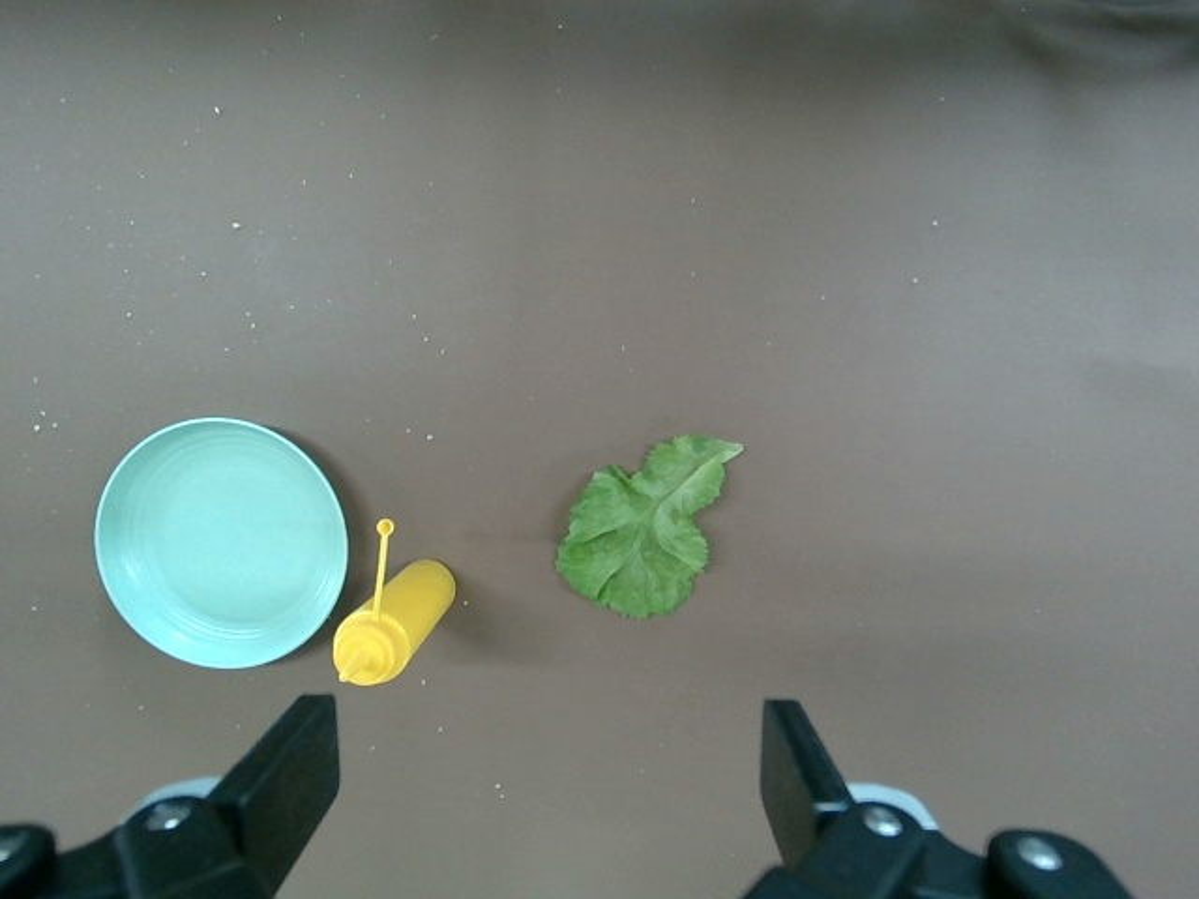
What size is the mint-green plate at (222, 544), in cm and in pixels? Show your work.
Physical size: about 19.6 cm
Edge pixels: (96, 543), (347, 543)
Size in the image = 347 - 96 = 251 px
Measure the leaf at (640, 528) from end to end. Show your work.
Physical size: about 14.0 cm
Edge pixels: (615, 609), (668, 443)
Size in the image = sqrt((668 - 615)^2 + (609 - 443)^2) = 174 px
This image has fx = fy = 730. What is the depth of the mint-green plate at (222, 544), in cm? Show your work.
Depth = focal length * physical size / size in the image = 730 * 19.6 / 251 = 57.0 cm
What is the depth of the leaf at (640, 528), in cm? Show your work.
Depth = focal length * physical size / size in the image = 730 * 14.0 / 174 = 58.7 cm
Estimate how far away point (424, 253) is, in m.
0.564
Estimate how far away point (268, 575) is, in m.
0.581
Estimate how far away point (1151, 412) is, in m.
0.571
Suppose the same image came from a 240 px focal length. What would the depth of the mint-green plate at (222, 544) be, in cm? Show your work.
Depth = focal length * physical size / size in the image = 240 * 19.6 / 251 = 18.7 cm
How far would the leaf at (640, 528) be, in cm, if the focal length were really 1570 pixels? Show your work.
Depth = focal length * physical size / size in the image = 1570 * 14.0 / 174 = 126.3 cm
